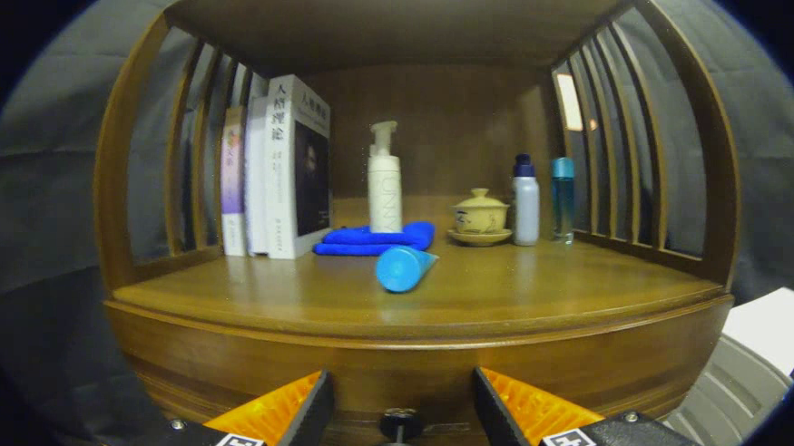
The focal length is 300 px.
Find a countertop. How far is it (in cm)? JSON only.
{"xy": [536, 297], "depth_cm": 17.5}
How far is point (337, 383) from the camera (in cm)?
14.3
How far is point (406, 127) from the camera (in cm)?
46.5
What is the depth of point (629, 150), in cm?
25.0
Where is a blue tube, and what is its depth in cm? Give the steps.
Pixel: (406, 267)
Edges: (376, 262), (423, 277)
Size in pixels = sqrt((423 - 376)**2 + (277 - 262)**2) = 49 px
Actual size ~ 3.4 cm
Depth = focal length * actual size / size in pixels = 300 * 3.4 / 49 = 20.8 cm
